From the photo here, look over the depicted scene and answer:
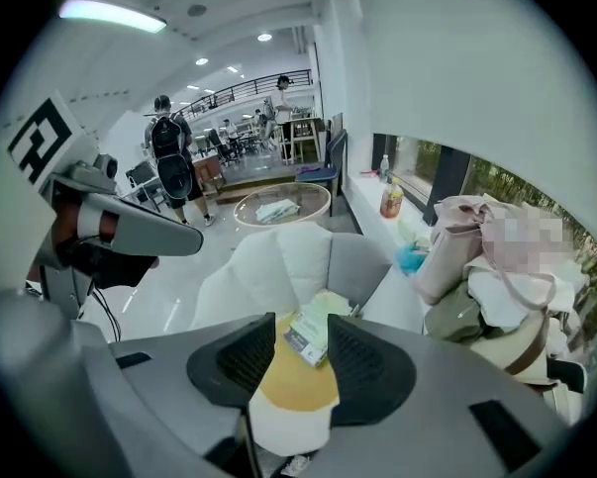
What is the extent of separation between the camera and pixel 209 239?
1.48m

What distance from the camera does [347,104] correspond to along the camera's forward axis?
39.29 inches

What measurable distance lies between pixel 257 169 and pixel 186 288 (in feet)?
8.43

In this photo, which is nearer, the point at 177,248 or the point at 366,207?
the point at 177,248

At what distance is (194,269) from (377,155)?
1974 mm

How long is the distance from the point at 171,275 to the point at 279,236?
1259mm

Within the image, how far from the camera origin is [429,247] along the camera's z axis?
0.45 meters

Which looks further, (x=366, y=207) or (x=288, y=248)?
(x=366, y=207)

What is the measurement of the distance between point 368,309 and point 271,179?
2262 millimetres

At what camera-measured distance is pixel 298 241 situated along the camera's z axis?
2.006ft

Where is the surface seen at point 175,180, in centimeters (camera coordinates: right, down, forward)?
(-134.1, -63.7, 130.6)

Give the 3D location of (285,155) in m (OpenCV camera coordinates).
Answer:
(-0.238, -1.523, 2.525)

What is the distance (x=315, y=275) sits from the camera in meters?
0.59

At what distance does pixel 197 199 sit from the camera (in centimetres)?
165.6

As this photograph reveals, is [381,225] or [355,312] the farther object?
[381,225]

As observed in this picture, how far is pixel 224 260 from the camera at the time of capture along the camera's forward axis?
120.3 cm

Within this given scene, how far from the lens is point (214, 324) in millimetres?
467

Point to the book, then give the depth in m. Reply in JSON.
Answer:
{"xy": [313, 328], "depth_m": 0.462}

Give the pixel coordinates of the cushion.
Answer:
(292, 389)
